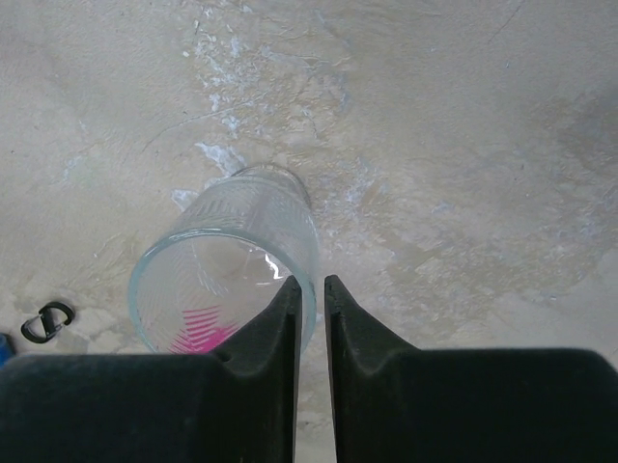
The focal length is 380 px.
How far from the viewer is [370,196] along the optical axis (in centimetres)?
23.3

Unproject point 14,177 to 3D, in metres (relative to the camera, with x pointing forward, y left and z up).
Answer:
(0.243, 0.196, 0.039)

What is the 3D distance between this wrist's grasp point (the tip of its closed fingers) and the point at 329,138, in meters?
0.101

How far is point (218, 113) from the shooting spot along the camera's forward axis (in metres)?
0.218

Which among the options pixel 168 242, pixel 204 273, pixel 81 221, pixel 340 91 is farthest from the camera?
pixel 81 221

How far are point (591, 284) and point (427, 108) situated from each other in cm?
16.4

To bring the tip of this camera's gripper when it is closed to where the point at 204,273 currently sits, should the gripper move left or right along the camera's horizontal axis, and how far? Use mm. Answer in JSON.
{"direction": "left", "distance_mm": 51}

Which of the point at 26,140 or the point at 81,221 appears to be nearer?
the point at 26,140

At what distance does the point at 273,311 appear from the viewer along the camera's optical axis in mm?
102

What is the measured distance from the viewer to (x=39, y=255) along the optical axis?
10.54 inches

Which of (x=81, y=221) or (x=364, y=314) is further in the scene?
(x=81, y=221)

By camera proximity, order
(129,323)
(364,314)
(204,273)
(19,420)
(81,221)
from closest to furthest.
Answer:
(19,420)
(364,314)
(204,273)
(81,221)
(129,323)

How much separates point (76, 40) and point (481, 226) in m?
0.258

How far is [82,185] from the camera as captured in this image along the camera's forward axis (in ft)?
0.795

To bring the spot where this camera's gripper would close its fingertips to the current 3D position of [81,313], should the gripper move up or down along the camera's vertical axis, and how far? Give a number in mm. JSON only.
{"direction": "down", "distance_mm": 44}

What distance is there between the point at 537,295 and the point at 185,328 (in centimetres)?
22.7

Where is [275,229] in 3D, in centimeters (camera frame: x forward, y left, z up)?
(14.8, 1.5, 0.3)

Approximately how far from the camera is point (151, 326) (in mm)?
143

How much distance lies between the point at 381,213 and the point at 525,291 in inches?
4.52

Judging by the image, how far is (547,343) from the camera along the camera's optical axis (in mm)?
273

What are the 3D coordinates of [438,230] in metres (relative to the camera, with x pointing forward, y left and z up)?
(0.240, -0.078, 0.004)

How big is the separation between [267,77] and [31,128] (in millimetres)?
150

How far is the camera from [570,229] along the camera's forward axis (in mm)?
234

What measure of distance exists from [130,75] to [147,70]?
0.034 feet

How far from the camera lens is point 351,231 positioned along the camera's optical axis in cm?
24.4

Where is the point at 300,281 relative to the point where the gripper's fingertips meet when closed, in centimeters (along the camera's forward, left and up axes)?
(-1.8, 0.4, 0.0)

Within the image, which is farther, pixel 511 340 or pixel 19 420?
pixel 511 340
